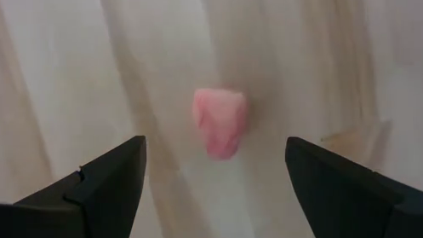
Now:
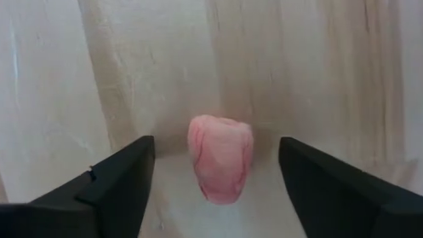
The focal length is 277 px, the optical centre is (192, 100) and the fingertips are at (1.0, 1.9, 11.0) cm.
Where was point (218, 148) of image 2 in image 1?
[216, 114]
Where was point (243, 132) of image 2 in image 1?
[237, 100]
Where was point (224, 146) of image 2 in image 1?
[221, 112]
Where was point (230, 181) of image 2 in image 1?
[228, 140]
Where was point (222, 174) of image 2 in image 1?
[221, 135]
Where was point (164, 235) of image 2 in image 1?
[176, 189]
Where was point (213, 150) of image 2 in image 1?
[212, 116]
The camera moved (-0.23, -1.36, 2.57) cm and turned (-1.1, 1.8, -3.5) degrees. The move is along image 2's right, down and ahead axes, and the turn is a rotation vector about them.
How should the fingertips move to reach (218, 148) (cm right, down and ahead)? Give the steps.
In image 1: (216, 114)
Lens distortion: small
Corrected for the turn = (216, 114) rotated by (1.1, -1.8, 3.5) degrees = (207, 110)
Disparity in y = 110 - 148 = -38 px
Pixels from centre = 110 - 100 = 10 px
Depth = (focal length * move down - pixels from centre * move ahead) / disparity = (277 * (-1.36) - 10 * 2.57) / (-38) = (-376.72 - 25.7) / (-38) = -402.42 / (-38) = 10.6 cm
Right of the camera = (x - centre x) * depth / focal length = (218 - 192) * 10.6 / 277 = 1.0 cm
Down from the camera = (y - centre y) * depth / focal length = (148 - 100) * 10.6 / 277 = 1.8 cm
From the fingertips = (right, down, depth) - fingertips = (1.0, 1.8, 10.6) - (1.0, 1.9, 11.0) = (0.0, -0.1, -0.4) cm
Would closing now pinch that exact spot? yes
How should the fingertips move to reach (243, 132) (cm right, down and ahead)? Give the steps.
In image 1: (237, 100)
Lens distortion: small
Corrected for the turn = (237, 100) rotated by (1.1, -1.8, 3.5) degrees = (228, 97)
Disparity in y = 97 - 132 = -35 px
Pixels from centre = 97 - 100 = -3 px
Depth = (focal length * move down - pixels from centre * move ahead) / disparity = (277 * (-1.36) - (-3) * 2.57) / (-35) = (-376.72 - (-7.71)) / (-35) = -369.01 / (-35) = 10.5 cm
Right of the camera = (x - centre x) * depth / focal length = (243 - 192) * 10.5 / 277 = 1.9 cm
Down from the camera = (y - centre y) * depth / focal length = (132 - 100) * 10.5 / 277 = 1.2 cm
From the fingertips = (right, down, depth) - fingertips = (1.9, 1.2, 10.5) - (1.0, 1.9, 11.0) = (0.9, -0.7, -0.5) cm
Would closing now pinch that exact spot? yes
